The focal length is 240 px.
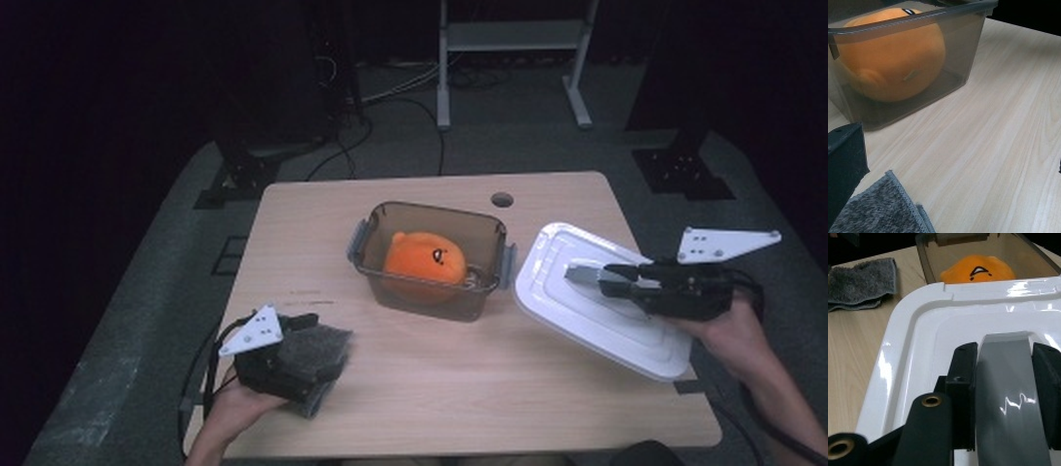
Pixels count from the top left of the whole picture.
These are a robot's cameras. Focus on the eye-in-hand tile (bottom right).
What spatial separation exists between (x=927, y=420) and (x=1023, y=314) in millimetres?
129

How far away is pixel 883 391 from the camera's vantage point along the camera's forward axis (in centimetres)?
13.2

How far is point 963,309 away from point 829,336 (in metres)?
0.333

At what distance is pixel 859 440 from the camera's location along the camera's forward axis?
6.3 centimetres

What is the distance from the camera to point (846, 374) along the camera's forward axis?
0.377 meters

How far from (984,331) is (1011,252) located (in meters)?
0.298

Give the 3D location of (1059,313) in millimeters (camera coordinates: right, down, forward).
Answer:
(85, -26, 168)

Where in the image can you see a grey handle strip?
(1011, 395)

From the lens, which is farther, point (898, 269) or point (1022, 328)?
point (898, 269)

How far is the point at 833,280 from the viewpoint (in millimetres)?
541

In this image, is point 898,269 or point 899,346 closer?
point 899,346

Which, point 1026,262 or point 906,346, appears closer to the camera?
point 906,346

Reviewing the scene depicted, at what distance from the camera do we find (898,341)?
16.5cm

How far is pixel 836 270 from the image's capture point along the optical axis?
0.554m

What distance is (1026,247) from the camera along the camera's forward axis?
13.75 inches

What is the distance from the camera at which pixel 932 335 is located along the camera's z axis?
0.171 meters

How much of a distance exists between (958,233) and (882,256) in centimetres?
30.2

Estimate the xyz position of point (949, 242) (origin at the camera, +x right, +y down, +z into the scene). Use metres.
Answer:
(0.009, -0.187, 0.422)
